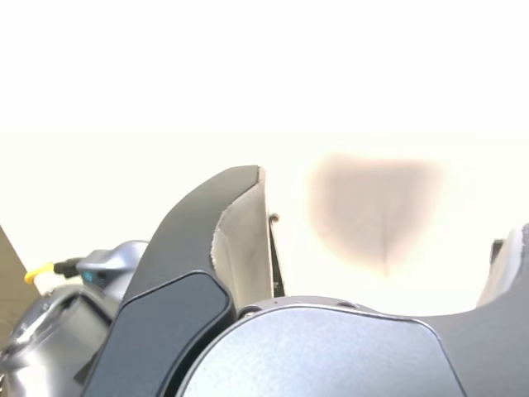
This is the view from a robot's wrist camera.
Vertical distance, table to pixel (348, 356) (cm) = 19.9
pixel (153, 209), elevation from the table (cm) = 0.0
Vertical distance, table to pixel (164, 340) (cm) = 19.7
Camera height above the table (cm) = 23.5
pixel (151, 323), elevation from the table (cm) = 19.4
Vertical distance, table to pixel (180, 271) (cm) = 18.2
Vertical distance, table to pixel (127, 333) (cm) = 19.7
